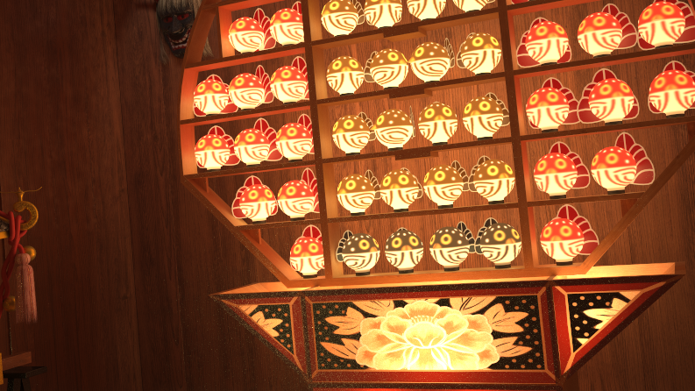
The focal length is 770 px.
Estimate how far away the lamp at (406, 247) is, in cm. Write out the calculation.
Opposite edges: (389, 236), (418, 264)
Physical size ≈ 14.3 cm
Size in the image = sqrt((418 - 389)^2 + (264 - 236)^2) = 40 px
Depth = focal length * physical size / size in the image = 770 * 14.3 / 40 = 275.3 cm
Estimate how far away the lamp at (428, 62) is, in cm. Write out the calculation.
Opposite edges: (408, 60), (452, 60)
Physical size ≈ 15.6 cm
Size in the image = 452 - 408 = 44 px
Depth = focal length * physical size / size in the image = 770 * 15.6 / 44 = 273.0 cm
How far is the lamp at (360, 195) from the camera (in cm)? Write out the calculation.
Opposite edges: (356, 173), (356, 215)
Physical size ≈ 15.4 cm
Size in the image = 215 - 173 = 42 px
Depth = focal length * physical size / size in the image = 770 * 15.4 / 42 = 282.3 cm
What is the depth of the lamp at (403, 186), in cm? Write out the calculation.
Opposite edges: (386, 174), (413, 202)
Physical size ≈ 14.1 cm
Size in the image = sqrt((413 - 386)^2 + (202 - 174)^2) = 39 px
Depth = focal length * physical size / size in the image = 770 * 14.1 / 39 = 278.4 cm
